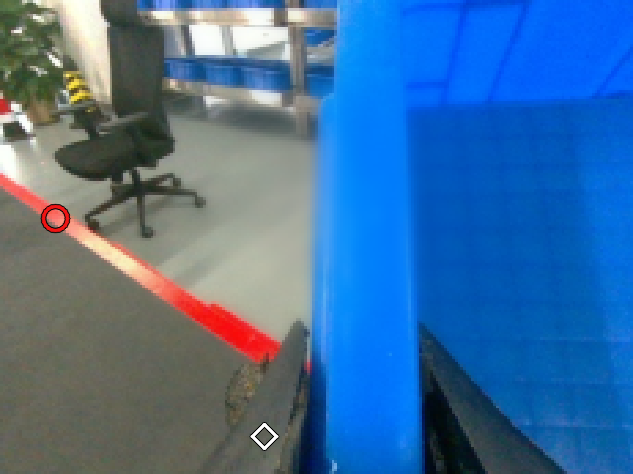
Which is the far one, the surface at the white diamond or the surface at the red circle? the surface at the red circle
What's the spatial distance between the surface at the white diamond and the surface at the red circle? 94.0 centimetres
